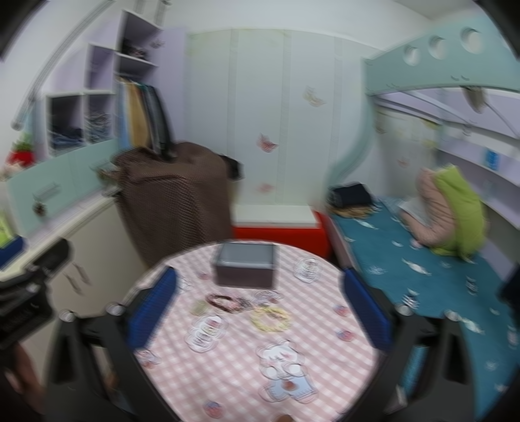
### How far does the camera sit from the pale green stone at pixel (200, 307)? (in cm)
38.7

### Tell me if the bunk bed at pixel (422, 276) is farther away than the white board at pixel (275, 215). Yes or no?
no

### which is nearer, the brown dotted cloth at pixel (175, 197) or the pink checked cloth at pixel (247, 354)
pink checked cloth

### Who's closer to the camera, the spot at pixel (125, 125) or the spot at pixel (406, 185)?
spot at pixel (125, 125)

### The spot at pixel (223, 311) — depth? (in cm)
38.7

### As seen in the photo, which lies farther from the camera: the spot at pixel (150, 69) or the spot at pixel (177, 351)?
spot at pixel (150, 69)

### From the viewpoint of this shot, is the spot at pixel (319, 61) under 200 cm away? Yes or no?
yes

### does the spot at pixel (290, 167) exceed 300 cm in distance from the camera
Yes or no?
no

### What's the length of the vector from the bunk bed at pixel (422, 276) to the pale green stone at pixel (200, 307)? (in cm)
106.5

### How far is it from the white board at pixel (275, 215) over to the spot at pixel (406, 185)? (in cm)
127.2

